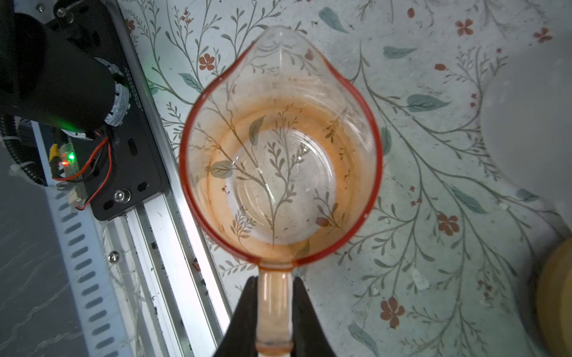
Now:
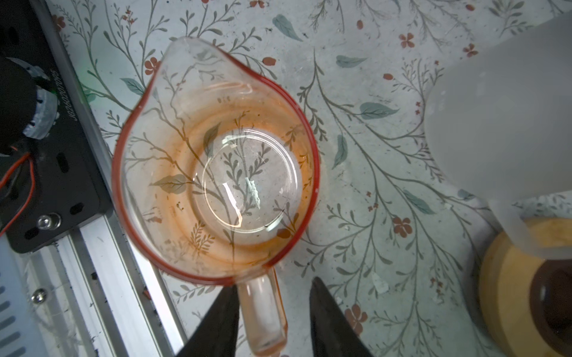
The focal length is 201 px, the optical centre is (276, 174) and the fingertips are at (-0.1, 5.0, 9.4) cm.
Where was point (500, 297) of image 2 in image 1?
[564, 307]
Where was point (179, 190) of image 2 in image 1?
[226, 175]
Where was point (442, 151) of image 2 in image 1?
[501, 146]
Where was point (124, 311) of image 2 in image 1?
[178, 278]
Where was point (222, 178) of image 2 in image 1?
[266, 166]
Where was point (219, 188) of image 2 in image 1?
[262, 175]
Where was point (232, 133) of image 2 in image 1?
[276, 124]
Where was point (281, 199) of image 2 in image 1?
[321, 188]
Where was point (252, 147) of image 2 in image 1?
[295, 137]
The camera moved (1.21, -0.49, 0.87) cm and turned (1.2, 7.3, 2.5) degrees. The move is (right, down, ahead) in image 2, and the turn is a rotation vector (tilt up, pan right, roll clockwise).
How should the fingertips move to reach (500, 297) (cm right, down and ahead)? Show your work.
In image 1: (564, 307)
Lens distortion: small
With the camera's turn undone = (564, 307) rotated by (-1.2, -7.3, -2.5) degrees = (505, 282)
Parallax in y = 282 − 297 = -15 px
Pixels from centre = 282 − 174 = 108 px
Depth = (focal length × move down − pixels from centre × move ahead) / parallax = (201 × (-0.49) − 108 × 0.87) / (-15) = (-98.49 − 93.96) / (-15) = -192.45 / (-15) = 12.8 cm
Right of the camera ≈ 14.4 cm
Down from the camera ≈ 7.4 cm
From the fingertips = (right, down, depth) − fingertips = (14.4, 7.4, 12.8) − (-0.1, 5.0, 9.4) = (14.5, 2.4, 3.4) cm
Would closing now pinch that exact spot? no
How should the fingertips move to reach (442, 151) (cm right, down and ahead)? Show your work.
In image 1: (501, 146)
Lens distortion: small
With the camera's turn undone = (501, 146) rotated by (-1.2, -7.3, -2.5) degrees = (449, 145)
Parallax in x = 449 − 442 = 7 px, too small to triangulate
Estimated depth ≈ 14.3 cm
Right of the camera ≈ 11.9 cm
Down from the camera ≈ -1.5 cm
From the fingertips = (right, down, depth) − fingertips = (11.9, -1.5, 14.3) − (-0.1, 5.0, 9.4) = (12.0, -6.5, 4.9) cm
Would closing now pinch that exact spot? no
